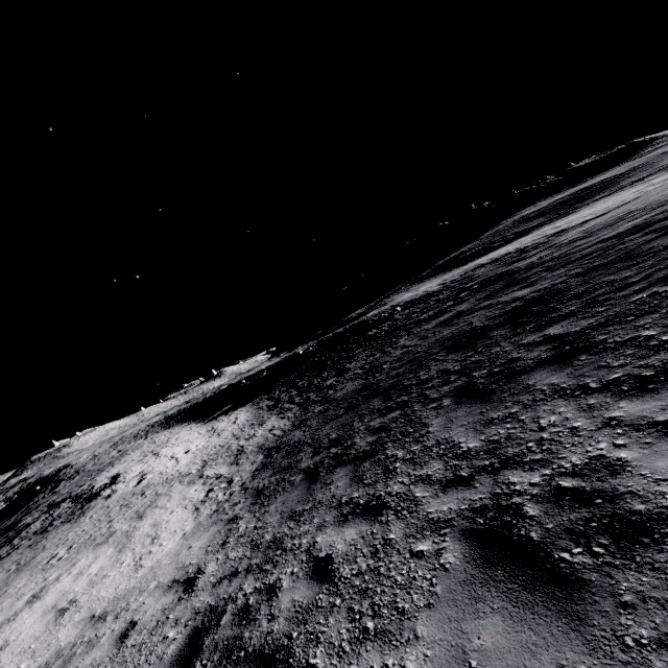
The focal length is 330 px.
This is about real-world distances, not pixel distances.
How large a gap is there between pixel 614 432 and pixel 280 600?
4.21m

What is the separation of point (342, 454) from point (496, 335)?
5236 millimetres

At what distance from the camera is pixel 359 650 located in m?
2.75

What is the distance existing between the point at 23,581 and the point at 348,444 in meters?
10.9

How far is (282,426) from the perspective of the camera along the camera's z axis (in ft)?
54.3

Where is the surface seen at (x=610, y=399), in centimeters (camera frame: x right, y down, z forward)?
(322, 76, 390)

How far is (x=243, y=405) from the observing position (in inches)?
1170

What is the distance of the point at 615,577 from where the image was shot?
2.12 m

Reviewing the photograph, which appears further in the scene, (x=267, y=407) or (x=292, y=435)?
(x=267, y=407)

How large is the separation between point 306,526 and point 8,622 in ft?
27.9

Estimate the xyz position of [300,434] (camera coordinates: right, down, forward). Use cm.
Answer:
(-132, 393, 1302)

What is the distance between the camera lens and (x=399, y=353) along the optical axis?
15586mm

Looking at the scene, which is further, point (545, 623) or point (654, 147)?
point (654, 147)

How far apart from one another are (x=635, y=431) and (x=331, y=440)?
7537mm

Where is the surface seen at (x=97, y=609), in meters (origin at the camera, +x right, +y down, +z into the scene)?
(-5.09, 5.92, 7.19)

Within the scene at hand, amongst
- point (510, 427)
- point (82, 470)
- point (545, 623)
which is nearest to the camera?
point (545, 623)

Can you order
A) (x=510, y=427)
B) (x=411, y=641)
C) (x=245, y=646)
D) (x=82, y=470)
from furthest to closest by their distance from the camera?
(x=82, y=470) → (x=510, y=427) → (x=245, y=646) → (x=411, y=641)

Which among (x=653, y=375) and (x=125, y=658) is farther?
(x=125, y=658)

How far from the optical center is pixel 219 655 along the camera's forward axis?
3.76 meters

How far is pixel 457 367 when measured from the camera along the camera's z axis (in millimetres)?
8711

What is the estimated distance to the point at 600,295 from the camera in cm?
715

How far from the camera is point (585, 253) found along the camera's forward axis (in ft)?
38.1

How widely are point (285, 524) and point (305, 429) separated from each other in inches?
274
